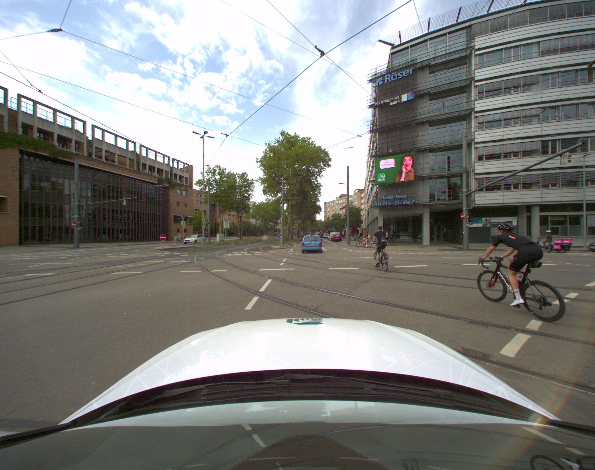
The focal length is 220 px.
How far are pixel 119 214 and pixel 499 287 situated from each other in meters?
49.9

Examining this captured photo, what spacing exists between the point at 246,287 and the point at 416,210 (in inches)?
1022

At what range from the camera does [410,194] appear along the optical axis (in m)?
27.3

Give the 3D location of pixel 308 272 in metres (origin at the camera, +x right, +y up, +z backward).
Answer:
(0.27, -1.53, -8.91)

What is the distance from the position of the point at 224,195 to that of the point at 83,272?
98.2ft

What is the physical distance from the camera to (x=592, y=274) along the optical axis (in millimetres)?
7670

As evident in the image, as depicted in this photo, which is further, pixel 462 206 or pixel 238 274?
pixel 462 206

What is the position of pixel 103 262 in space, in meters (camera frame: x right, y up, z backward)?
(-11.66, -1.68, -13.09)

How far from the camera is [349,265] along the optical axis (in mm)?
10856

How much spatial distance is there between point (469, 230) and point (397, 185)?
938cm

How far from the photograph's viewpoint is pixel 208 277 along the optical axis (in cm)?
833

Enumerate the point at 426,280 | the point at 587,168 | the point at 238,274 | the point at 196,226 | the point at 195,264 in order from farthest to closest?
1. the point at 196,226
2. the point at 587,168
3. the point at 195,264
4. the point at 238,274
5. the point at 426,280

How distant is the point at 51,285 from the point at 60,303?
313 cm

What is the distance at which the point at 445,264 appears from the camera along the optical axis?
10.5 m

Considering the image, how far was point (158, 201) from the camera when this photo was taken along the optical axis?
4775cm

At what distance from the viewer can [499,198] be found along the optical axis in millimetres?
22898

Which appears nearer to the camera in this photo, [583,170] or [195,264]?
[195,264]

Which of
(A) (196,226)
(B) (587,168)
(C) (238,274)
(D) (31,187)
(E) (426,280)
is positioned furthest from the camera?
(A) (196,226)

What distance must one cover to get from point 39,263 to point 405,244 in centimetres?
3224

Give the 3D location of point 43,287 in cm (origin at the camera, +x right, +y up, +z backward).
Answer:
(-805, -166, -693)

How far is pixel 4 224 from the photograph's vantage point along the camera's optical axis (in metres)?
28.1

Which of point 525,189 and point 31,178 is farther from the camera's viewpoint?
point 31,178

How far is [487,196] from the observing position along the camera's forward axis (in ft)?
76.2
